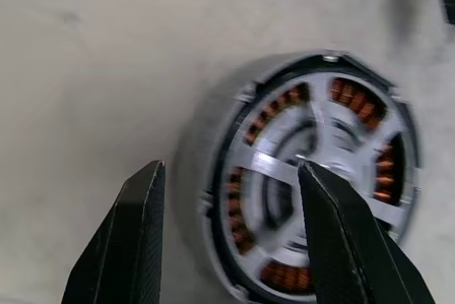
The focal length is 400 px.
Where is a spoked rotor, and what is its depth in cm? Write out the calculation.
Pixel: (276, 168)
Edge pixels: (208, 258), (392, 85)
Size in pixels = √((392 − 208)² + (258 − 85)²) = 253 px
Actual size ≈ 8.4 cm
Depth = focal length × actual size / size in pixels = 400 × 8.4 / 253 = 13.3 cm
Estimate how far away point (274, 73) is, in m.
0.115
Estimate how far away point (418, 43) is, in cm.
18.6
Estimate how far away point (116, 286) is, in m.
0.063
